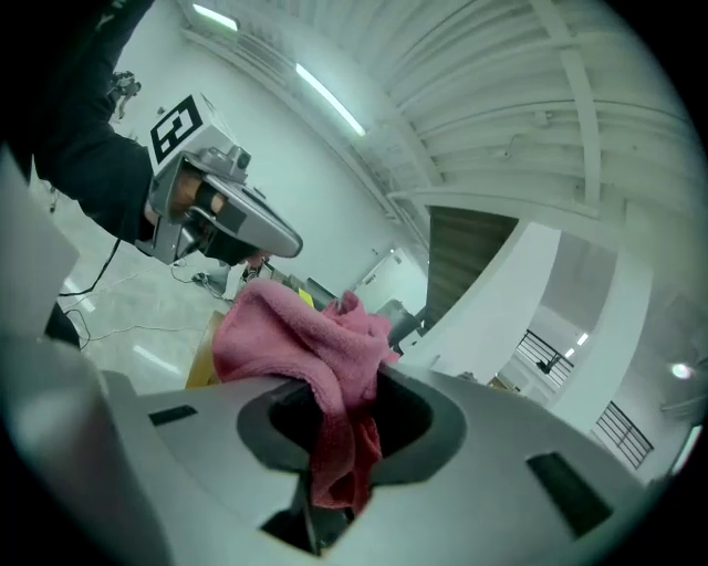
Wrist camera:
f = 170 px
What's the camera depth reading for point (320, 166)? roughly 9.1 feet
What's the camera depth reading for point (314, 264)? roughly 11.7 feet
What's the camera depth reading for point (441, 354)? roughly 4.1 feet
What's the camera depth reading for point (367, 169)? roughly 9.5 feet
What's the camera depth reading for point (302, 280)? roughly 11.8 feet
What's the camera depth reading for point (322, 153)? roughly 8.8 feet
